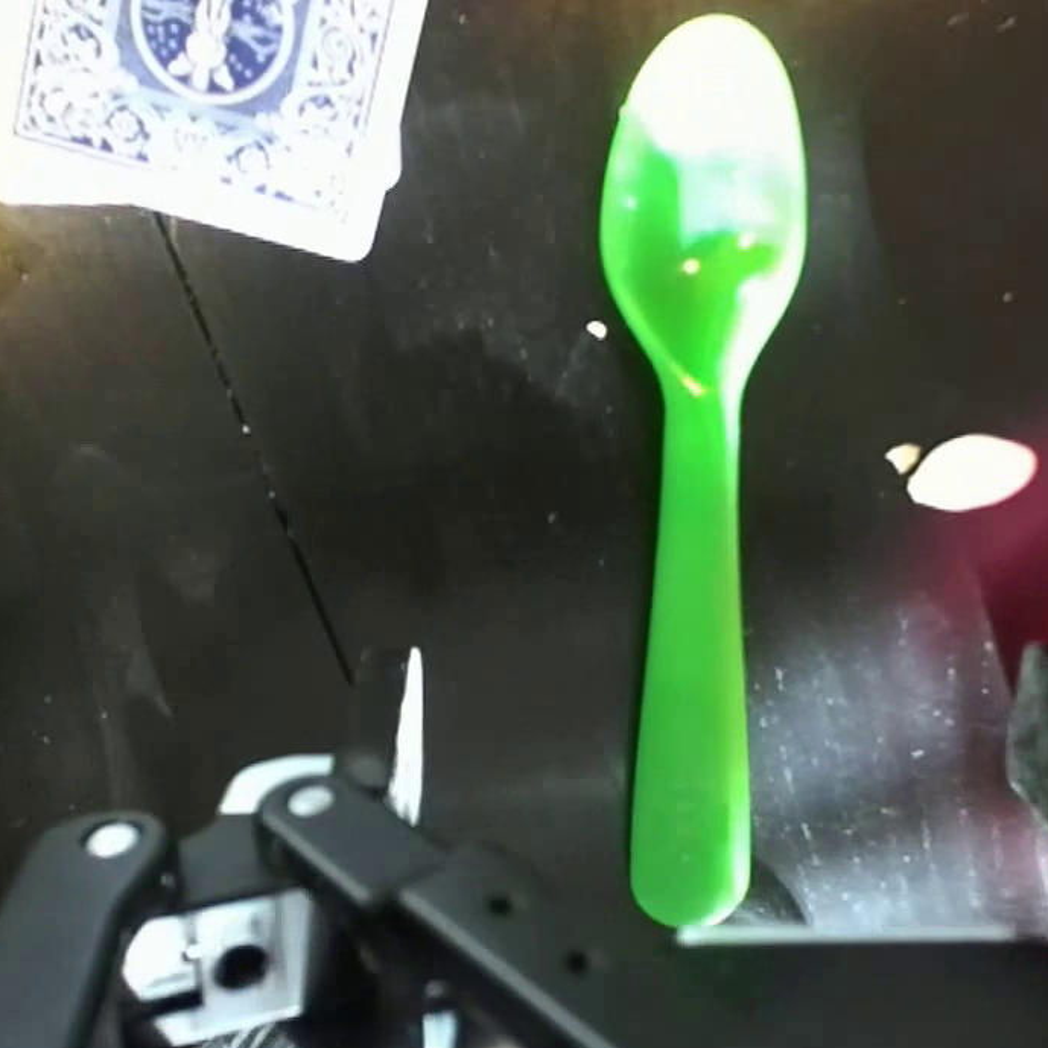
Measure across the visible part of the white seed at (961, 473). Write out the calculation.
Physical size ≈ 2.4 cm
Edges: (907, 484), (1035, 459)
Size in the image = √((1035 - 907)² + (484 - 459)²) = 130 px
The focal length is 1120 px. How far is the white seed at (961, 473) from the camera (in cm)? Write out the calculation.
Distance = focal length × physical size / size in the image = 1120 × 2.4 / 130 = 20.7 cm
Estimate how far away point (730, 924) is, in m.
0.221
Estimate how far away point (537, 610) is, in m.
0.204
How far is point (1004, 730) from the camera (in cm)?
21.4
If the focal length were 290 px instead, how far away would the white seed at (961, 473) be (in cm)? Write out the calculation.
Distance = focal length × physical size / size in the image = 290 × 2.4 / 130 = 5.4 cm
